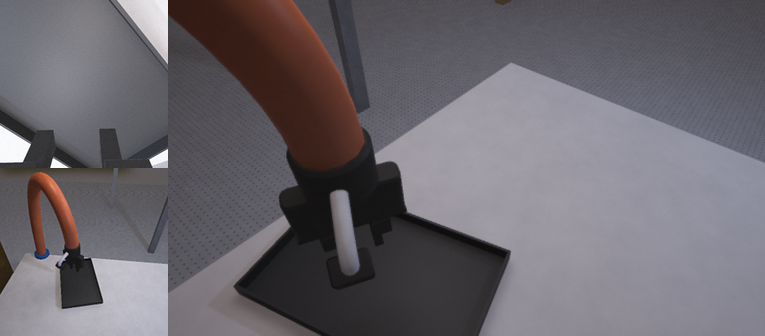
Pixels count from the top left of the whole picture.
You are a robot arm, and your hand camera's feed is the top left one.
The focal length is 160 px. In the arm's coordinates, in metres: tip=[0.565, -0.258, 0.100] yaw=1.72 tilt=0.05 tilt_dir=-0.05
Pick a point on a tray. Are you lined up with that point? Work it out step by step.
Tray: pixel (80, 79)
Going straight down, the gripper lands at: (83, 77)
Error right in the picture ≈ -0.004 m
Error up in the picture ≈ -0.002 m
Picture right, in the arm's axes = (cos(yaw), sin(yaw)) = (cos(1.72), sin(1.72)) = (-0.149, 0.989)
Picture up, in the arm's axes = (-sin(yaw), cos(yaw)) = (-0.989, -0.149)
Move = error right × picture right + error up × picture up = -0.004 × (-0.149, 0.989) + (-0.002) × (-0.989, -0.149) = (0.003, -0.004) m
Goal = tip + move = (0.565, -0.258) + (0.003, -0.004) = (0.568, -0.262) m
Length of the move = √(0.003² + (-0.004)²) = 0.005 m
Lined up (within 0.02 m)? 0.005 < 0.02, so yes
